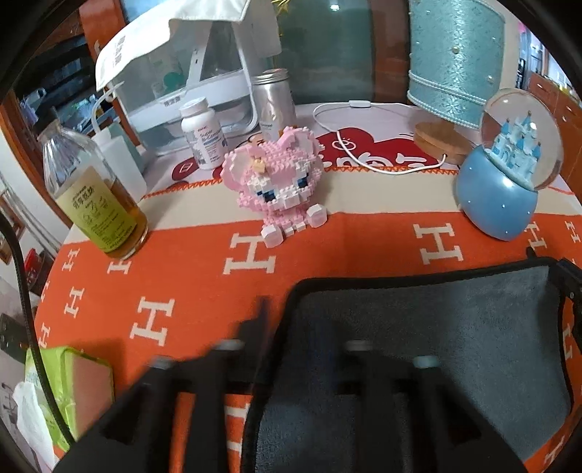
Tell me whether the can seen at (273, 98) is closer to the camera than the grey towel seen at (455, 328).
no
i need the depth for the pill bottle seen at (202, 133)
24.6 cm.
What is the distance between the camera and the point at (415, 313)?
That's 13.7 cm.
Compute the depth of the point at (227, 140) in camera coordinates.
It's roughly 33.9 cm from the lens.
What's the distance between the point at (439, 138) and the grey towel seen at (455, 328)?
Around 26.7 cm.
